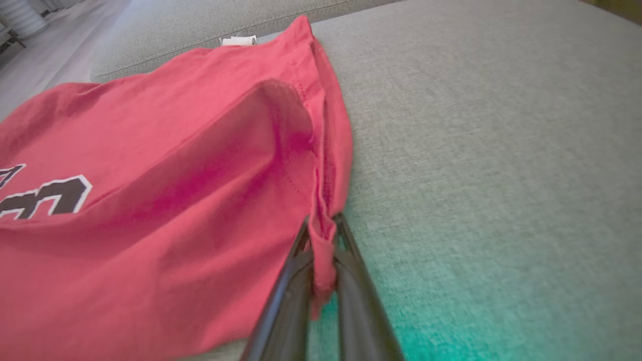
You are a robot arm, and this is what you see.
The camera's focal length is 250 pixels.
whats closer to the camera pixel (419, 29) or pixel (204, 200)
Tell me briefly.

Looking at pixel (419, 29) and pixel (204, 200), what sits nearer the lens is pixel (204, 200).

Which is nearer to us in this shot, pixel (524, 265) or pixel (107, 77)? Tell me briefly.

Comparing pixel (524, 265) with pixel (107, 77), the nearer to the camera is pixel (524, 265).

Please identify which of pixel (285, 210) and pixel (134, 127) is nearest the camera. Tell me briefly.

Pixel (285, 210) and pixel (134, 127) differ in depth, and the closer of them is pixel (285, 210).

